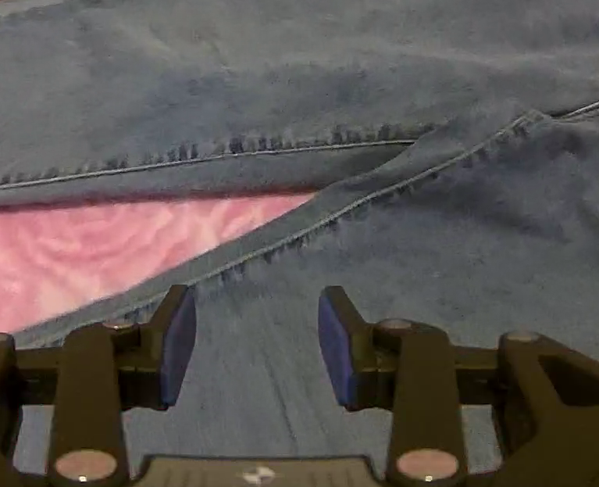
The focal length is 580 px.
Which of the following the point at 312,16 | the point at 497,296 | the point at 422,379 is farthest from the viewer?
the point at 312,16

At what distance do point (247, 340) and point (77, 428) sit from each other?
253 millimetres

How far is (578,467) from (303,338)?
26.6 centimetres

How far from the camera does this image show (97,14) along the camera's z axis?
391mm

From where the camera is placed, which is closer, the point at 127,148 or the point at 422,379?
the point at 422,379

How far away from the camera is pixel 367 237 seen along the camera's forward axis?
33.5 centimetres

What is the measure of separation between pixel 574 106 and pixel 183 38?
0.275 metres

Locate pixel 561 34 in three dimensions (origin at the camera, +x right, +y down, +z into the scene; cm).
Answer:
(20.4, -15.3, 39.4)

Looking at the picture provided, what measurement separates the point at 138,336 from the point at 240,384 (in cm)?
22.0

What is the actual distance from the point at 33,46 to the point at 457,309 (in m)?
0.340

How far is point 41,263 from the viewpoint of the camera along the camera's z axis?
1.076ft

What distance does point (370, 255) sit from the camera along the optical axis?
13.07 inches

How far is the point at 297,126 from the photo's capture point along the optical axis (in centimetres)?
35.6

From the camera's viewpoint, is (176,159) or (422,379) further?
(176,159)

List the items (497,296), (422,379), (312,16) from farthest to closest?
(312,16), (497,296), (422,379)

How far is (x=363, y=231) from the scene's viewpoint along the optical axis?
335 mm

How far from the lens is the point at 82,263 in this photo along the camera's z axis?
1.091 ft

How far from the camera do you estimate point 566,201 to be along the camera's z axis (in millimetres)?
323

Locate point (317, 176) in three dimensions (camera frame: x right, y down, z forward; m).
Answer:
(0.011, -0.041, 0.352)

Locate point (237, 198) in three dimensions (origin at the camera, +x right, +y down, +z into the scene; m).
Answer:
(-0.038, -0.027, 0.358)

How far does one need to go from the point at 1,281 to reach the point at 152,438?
13.1 centimetres

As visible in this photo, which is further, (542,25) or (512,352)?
(542,25)

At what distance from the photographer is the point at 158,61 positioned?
1.242ft
